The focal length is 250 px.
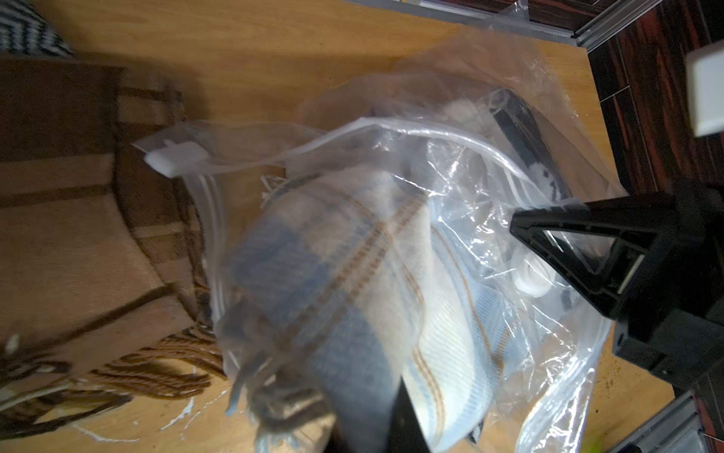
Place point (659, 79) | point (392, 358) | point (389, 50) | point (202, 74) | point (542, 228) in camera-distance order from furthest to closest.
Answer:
1. point (659, 79)
2. point (389, 50)
3. point (202, 74)
4. point (542, 228)
5. point (392, 358)

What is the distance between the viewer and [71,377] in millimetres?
186

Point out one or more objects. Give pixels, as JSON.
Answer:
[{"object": "brown plaid scarf", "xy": [59, 235]}]

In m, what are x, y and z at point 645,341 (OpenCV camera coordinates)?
(0.146, 0.057, 0.132)

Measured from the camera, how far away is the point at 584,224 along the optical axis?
0.148 m

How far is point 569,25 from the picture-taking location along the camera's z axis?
0.561m

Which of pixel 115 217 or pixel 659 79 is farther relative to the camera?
pixel 659 79

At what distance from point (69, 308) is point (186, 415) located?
0.432 feet

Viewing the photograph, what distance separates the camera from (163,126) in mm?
223

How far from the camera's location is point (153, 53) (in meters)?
0.268

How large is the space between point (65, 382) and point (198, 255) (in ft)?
0.405

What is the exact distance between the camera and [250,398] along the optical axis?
88mm

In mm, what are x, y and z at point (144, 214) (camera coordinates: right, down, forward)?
(-175, -9, 200)

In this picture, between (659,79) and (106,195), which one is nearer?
(106,195)

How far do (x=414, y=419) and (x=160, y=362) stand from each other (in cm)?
27.0

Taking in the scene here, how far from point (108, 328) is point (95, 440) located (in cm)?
10.4

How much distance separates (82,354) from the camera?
185mm

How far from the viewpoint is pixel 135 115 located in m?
0.213
